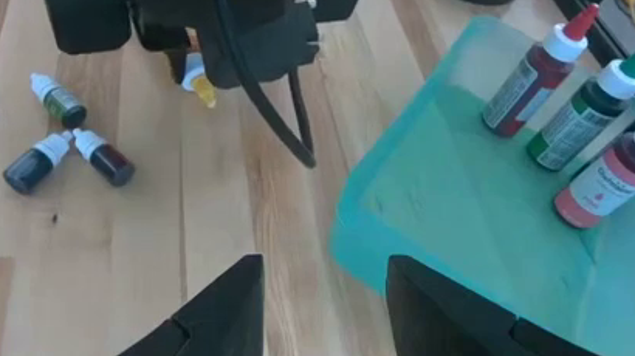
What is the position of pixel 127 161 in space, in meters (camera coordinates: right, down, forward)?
(-0.121, -0.010, 0.311)

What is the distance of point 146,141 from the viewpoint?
343mm

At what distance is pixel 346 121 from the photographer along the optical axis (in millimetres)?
409

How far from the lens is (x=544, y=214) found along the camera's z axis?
1.331 feet

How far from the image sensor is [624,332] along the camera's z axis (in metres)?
0.310

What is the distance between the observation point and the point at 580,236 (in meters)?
0.401

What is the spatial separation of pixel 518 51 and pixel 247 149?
0.246 m

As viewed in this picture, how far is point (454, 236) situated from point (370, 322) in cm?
9.9

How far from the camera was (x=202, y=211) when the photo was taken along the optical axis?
32.3 centimetres

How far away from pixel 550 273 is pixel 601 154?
102 millimetres

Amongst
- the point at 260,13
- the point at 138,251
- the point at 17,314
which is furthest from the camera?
the point at 138,251

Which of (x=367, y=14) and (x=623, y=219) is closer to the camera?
(x=623, y=219)

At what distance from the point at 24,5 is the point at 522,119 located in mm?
419

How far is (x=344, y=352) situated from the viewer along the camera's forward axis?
11.54 inches

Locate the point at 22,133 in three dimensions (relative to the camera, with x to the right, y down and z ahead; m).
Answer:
(-0.196, -0.029, 0.319)

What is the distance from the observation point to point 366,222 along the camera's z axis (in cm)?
27.6

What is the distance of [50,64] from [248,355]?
0.355m

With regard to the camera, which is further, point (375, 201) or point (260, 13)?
point (375, 201)

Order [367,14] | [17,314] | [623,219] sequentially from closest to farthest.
[17,314] → [623,219] → [367,14]

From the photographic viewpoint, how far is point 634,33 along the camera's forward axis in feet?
8.305

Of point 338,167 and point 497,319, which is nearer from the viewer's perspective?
point 497,319

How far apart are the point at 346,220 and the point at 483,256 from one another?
13.2cm

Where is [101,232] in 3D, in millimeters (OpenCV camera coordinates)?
(-131, 33, 294)
